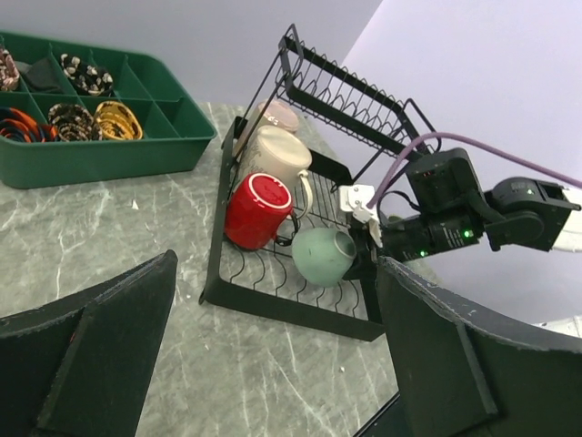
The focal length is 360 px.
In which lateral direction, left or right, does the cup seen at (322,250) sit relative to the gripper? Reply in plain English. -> With respect to the fingers, the cup seen at (322,250) is located on the right.
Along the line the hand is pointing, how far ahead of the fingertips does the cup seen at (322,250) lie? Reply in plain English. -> Along the tool axis, the cup seen at (322,250) sits beyond the tool tip by 19.7 centimetres.
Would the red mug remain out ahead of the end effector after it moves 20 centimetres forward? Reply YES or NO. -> YES
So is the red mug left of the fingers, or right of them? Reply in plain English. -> The red mug is positioned to the gripper's left.
